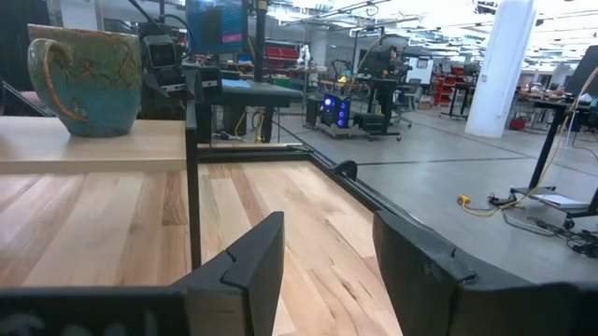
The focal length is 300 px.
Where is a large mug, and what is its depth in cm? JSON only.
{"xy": [89, 78], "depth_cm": 29.7}
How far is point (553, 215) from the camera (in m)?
2.35
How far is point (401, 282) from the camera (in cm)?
8.5
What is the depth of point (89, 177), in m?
0.56
